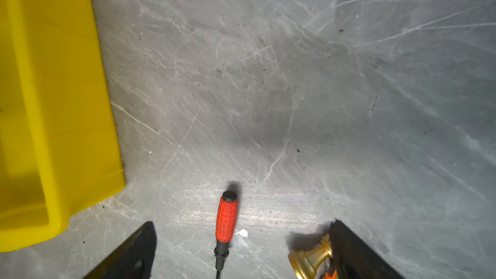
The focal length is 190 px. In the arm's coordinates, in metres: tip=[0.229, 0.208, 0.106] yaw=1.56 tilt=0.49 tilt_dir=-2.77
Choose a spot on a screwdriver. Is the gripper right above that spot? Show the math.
Screwdriver: at (227, 209)
Where the gripper would land: (260, 178)
Gap right in the image ≈ -0.029 m
Gap up in the image ≈ -0.024 m
Image right, in the arm's axes = (cos(yaw), sin(yaw)) = (cos(1.56), sin(1.56)) = (0.011, 1.000)
Image up, in the arm's axes = (-sin(yaw), cos(yaw)) = (-1.000, 0.011)
Move = gap right · image right + gap up · image up = -0.029 · (0.011, 1.000) + (-0.024) · (-1.000, 0.011) = (0.024, -0.029) m
Goal = tip + move = (0.229, 0.208) + (0.024, -0.029) = (0.253, 0.179) m
Distance to move = √(0.024² + (-0.029)²) = 0.038 m
Lined up (within 0.02 m)? 0.038 ≥ 0.02, so no
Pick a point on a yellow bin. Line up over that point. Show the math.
Yellow bin: at (53, 163)
Where the gripper would land: (260, 178)
Gap right in the image ≈ -0.145 m
Gap up in the image ≈ 0.023 m
Image right, in the arm's axes = (cos(yaw), sin(yaw)) = (cos(1.56), sin(1.56)) = (0.011, 1.000)
Image up, in the arm's axes = (-sin(yaw), cos(yaw)) = (-1.000, 0.011)
Move = gap right · image right + gap up · image up = -0.145 · (0.011, 1.000) + 0.023 · (-1.000, 0.011) = (-0.025, -0.145) m
Goal = tip + move = (0.229, 0.208) + (-0.025, -0.145) = (0.204, 0.063) m
Distance to move = √((-0.025)² + (-0.145)²) = 0.147 m
Lined up before the move (within 0.02 m)? 0.147 ≥ 0.02, so no
